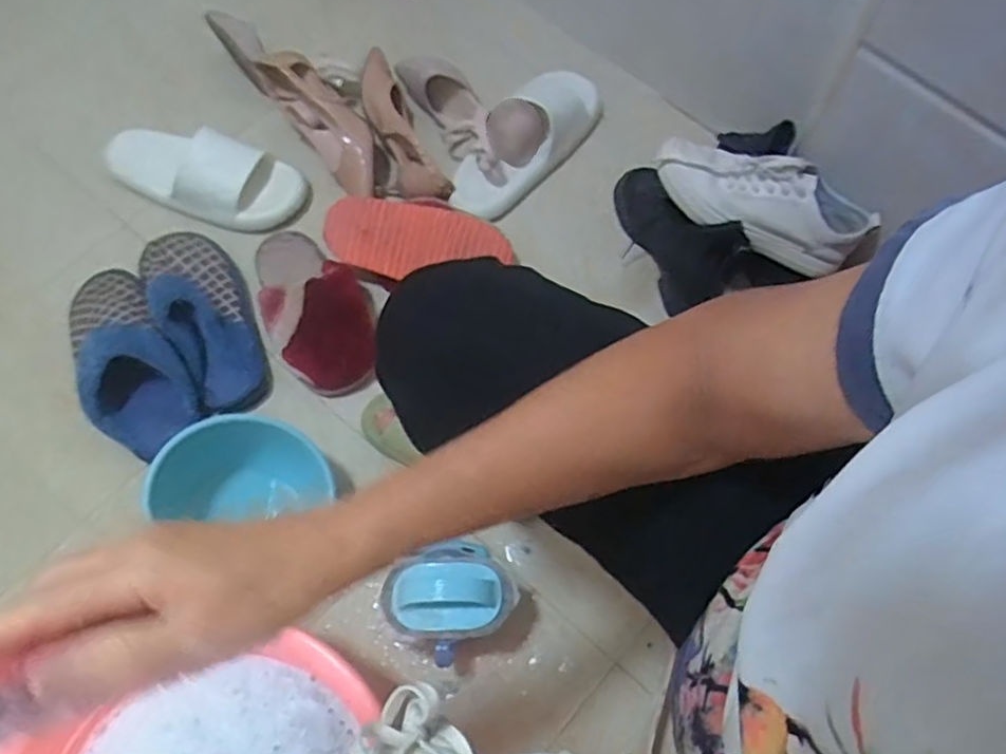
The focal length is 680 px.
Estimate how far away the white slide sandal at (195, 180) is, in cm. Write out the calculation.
Edge pixels: (114, 136), (298, 214)
True size parallel to the image plane ≈ 26.7 cm
Size in the image = √((298 − 114)² + (214 − 136)²) = 200 px
Distance from the camera = focal length × true size / size in the image = 680 × 26.7 / 200 = 90.8 cm
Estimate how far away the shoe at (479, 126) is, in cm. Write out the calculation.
Edge pixels: (395, 65), (534, 156)
True size parallel to the image plane ≈ 23.1 cm
Size in the image = √((534 − 395)² + (156 − 65)²) = 166 px
Distance from the camera = focal length × true size / size in the image = 680 × 23.1 / 166 = 94.6 cm
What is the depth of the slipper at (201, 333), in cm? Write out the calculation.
Edge pixels: (165, 234), (253, 408)
True size parallel to the image plane ≈ 24.7 cm
Size in the image = √((253 − 165)² + (408 − 234)²) = 195 px
Distance from the camera = focal length × true size / size in the image = 680 × 24.7 / 195 = 86.1 cm
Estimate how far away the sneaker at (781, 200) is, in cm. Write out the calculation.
Edge pixels: (660, 148), (872, 254)
True size parallel to the image plane ≈ 28.6 cm
Size in the image = √((872 − 660)² + (254 − 148)²) = 237 px
Distance from the camera = focal length × true size / size in the image = 680 × 28.6 / 237 = 82.1 cm
